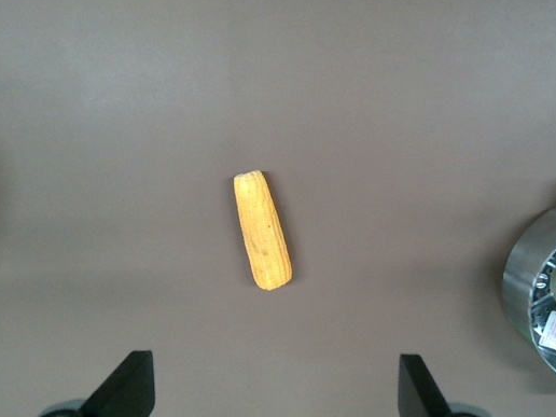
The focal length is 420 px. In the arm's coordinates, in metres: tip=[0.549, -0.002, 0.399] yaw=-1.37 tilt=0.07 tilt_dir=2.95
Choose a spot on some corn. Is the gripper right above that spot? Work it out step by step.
Corn: pixel (263, 234)
Where the gripper would land: (304, 202)
Error right in the image ≈ -0.050 m
Error up in the image ≈ -0.032 m
Image right, in the arm's axes = (cos(yaw), sin(yaw)) = (cos(-1.37), sin(-1.37)) = (0.199, -0.980)
Image up, in the arm's axes = (-sin(yaw), cos(yaw)) = (0.980, 0.199)
Move = error right * image right + error up * image up = -0.050 * (0.199, -0.980) + (-0.032) * (0.980, 0.199) = (-0.041, 0.043) m
Goal = tip + move = (0.549, -0.002) + (-0.041, 0.043) = (0.508, 0.041) m
Length of the move = sqrt((-0.041)^2 + 0.043^2) = 0.059 m
Lined up (within 0.02 m)? 0.059 >= 0.02, so no
